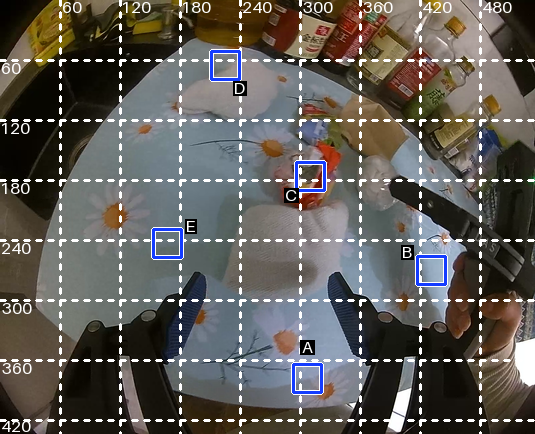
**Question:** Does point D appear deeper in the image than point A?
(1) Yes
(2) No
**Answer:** 1

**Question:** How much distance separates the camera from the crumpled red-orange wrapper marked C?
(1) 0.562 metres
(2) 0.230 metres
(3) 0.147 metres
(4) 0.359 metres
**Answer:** 3

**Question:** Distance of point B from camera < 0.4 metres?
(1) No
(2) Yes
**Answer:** 2

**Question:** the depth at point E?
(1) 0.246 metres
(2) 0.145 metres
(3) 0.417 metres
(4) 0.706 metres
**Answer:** 2

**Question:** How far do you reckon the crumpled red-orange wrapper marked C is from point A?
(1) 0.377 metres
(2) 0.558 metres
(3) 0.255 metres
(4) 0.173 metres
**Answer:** 4

